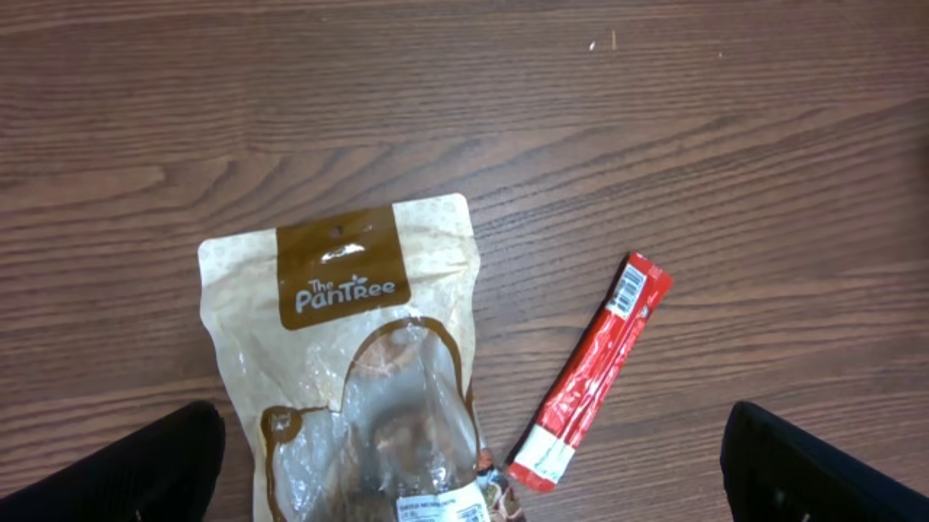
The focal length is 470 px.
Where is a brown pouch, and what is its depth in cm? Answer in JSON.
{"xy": [356, 348], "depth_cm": 25.3}
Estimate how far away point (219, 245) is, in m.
0.270
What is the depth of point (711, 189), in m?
0.322
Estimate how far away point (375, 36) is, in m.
0.295
